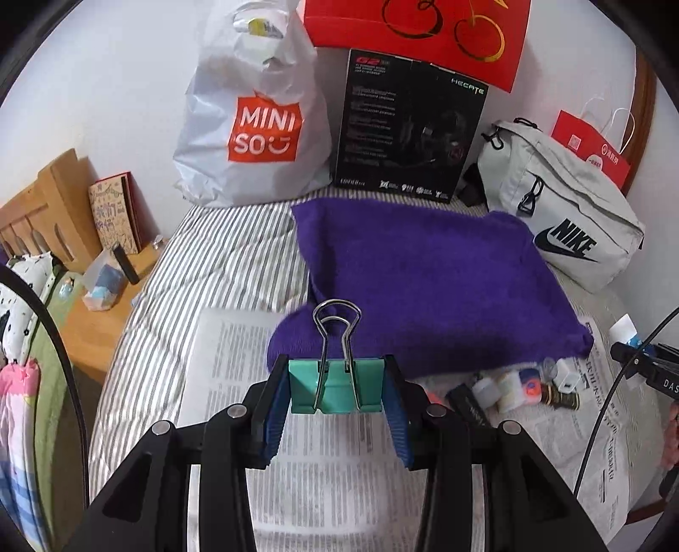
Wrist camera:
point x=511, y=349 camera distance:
20.9 cm
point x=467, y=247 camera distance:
33.1 cm
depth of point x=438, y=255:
31.3 cm
